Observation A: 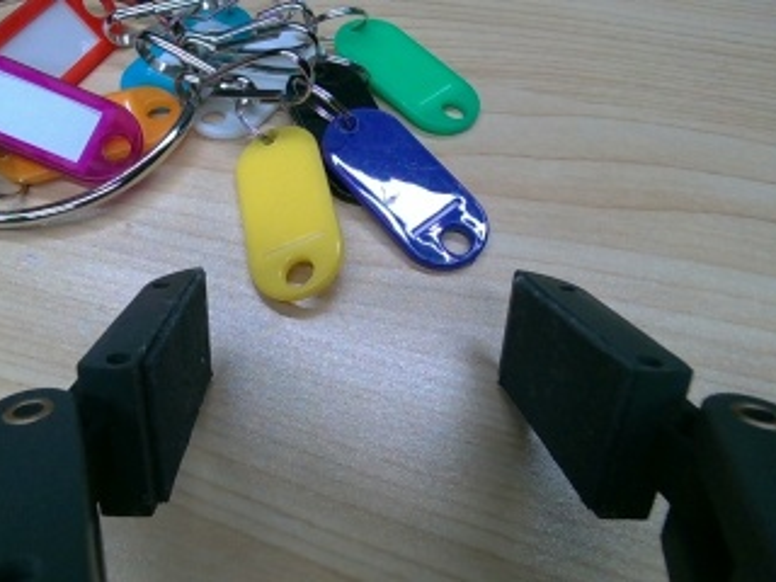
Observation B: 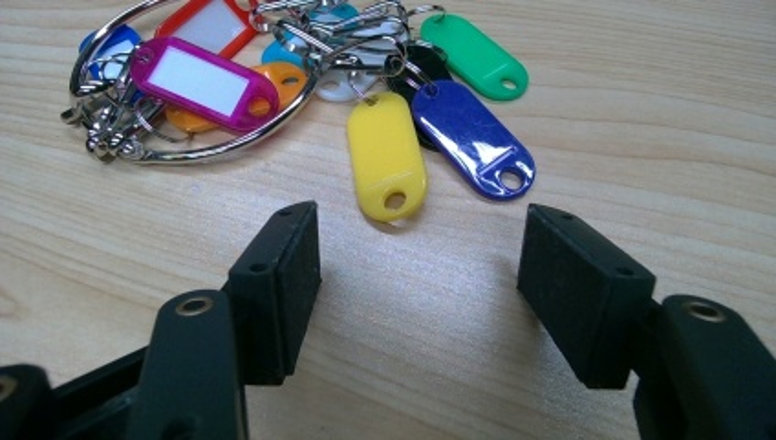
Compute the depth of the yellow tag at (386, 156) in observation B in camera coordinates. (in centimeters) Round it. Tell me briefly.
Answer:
Close to 12 centimeters.
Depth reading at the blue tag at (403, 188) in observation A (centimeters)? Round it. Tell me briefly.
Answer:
About 12 centimeters.
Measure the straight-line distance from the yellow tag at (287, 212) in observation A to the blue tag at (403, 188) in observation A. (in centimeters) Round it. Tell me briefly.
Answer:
approx 3 centimeters
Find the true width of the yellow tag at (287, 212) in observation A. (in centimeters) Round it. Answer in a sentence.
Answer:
It measures about 2 centimeters.
